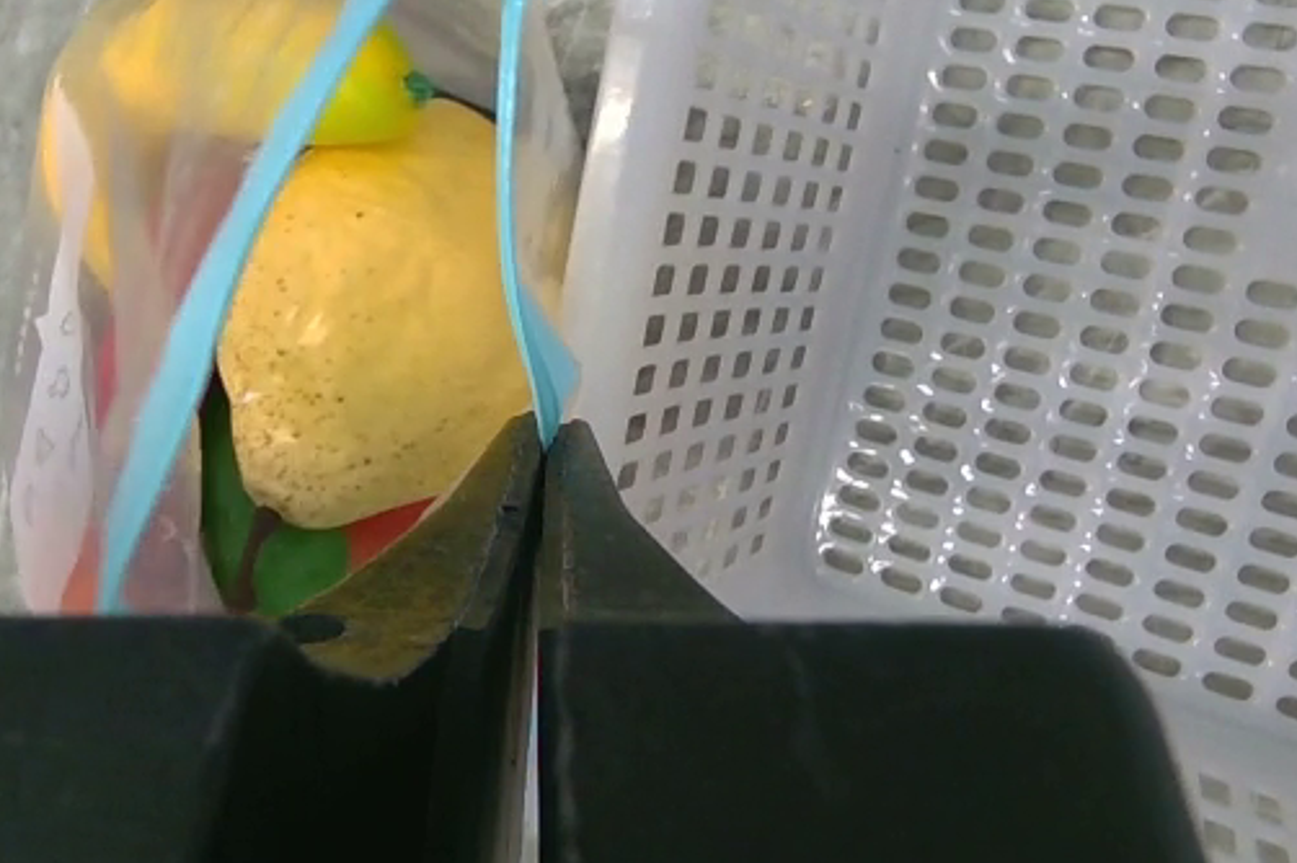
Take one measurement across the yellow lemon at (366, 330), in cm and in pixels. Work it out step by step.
Real span ≈ 6.8 cm
Edge pixels: (342, 147), (390, 511)
Span in pixels = √((390 - 342)² + (511 - 147)²) = 367 px
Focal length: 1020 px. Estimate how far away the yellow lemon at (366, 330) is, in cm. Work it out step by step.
Distance = focal length × real span / span in pixels = 1020 × 6.8 / 367 = 18.9 cm
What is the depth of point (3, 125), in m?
0.405
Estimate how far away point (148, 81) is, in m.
0.192
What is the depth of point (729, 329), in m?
0.231
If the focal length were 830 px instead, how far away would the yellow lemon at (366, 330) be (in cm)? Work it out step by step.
Distance = focal length × real span / span in pixels = 830 × 6.8 / 367 = 15.4 cm
